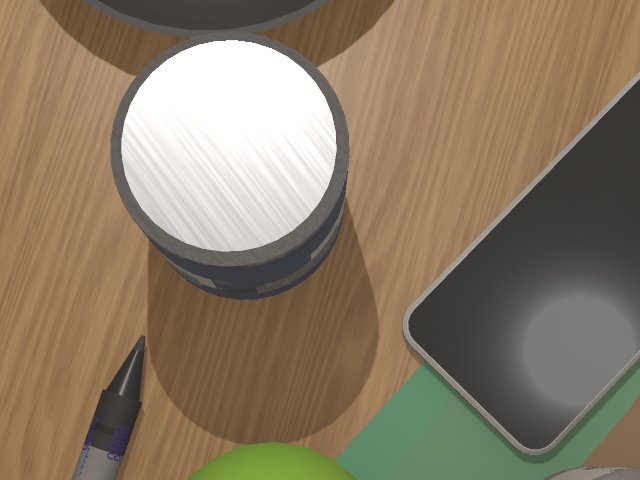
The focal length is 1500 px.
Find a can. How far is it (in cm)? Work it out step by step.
Pixel: (233, 162)
Edge pixels: (147, 235), (331, 87)
Size in the image = sqrt((331 - 147)^2 + (235 - 87)^2) = 236 px
Real size ≈ 7.3 cm
Distance = focal length * real size / size in the image = 1500 * 7.3 / 236 = 46.4 cm
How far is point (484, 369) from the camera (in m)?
0.551
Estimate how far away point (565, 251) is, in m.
0.557
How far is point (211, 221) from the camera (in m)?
0.457
